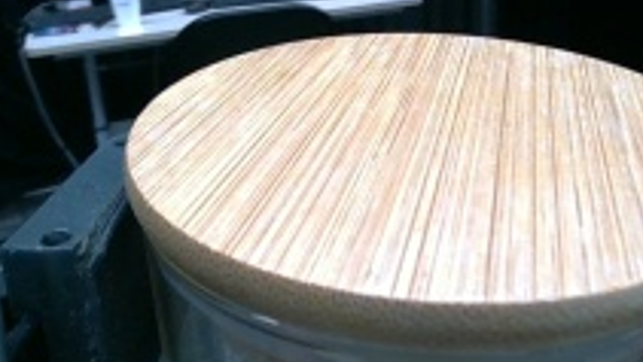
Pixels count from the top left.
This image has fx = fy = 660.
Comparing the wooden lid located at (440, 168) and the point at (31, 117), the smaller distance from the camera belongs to the wooden lid located at (440, 168).
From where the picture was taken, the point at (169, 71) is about 63 inches away.
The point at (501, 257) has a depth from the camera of 2 inches.
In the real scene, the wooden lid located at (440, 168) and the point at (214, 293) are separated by 1 inch, point to point.
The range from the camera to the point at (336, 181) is 3 inches.
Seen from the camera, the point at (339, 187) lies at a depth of 3 inches.
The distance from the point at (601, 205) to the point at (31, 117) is 90 inches.
